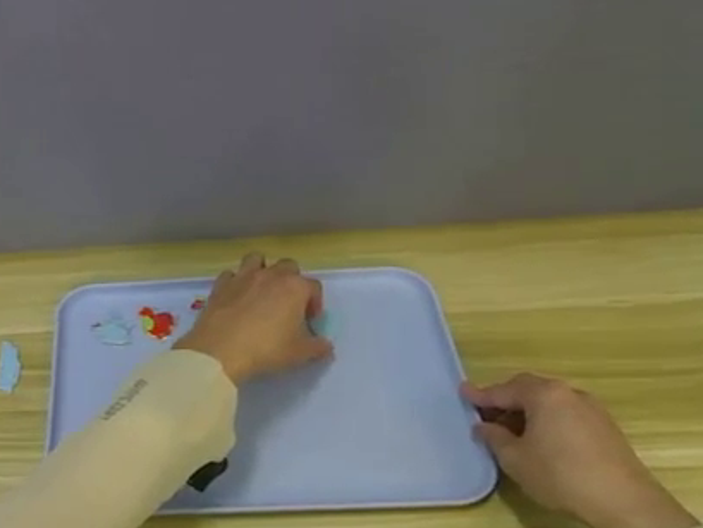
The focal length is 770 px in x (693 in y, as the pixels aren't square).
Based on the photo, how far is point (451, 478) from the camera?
21.70 inches

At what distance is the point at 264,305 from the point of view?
20.32 inches

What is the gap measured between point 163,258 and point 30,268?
0.396 feet

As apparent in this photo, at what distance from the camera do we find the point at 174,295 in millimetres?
642

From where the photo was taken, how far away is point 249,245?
2.300 ft

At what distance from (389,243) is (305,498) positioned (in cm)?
26.4

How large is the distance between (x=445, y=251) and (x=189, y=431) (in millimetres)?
330

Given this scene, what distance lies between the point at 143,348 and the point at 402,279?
0.219 metres

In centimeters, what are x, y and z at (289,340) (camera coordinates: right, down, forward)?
(-4.0, 5.5, 51.9)

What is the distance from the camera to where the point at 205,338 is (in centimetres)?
49.3

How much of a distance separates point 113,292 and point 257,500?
0.225m

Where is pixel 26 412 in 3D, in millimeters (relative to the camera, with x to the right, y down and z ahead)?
(-240, 126, 548)

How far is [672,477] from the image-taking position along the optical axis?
55.4cm

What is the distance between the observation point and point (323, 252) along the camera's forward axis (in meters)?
0.690

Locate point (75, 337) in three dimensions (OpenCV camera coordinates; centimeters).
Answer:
(-21.5, 6.5, 59.0)

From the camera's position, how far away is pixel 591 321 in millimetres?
652

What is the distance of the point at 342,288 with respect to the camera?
656 mm

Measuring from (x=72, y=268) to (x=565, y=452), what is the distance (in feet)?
1.347
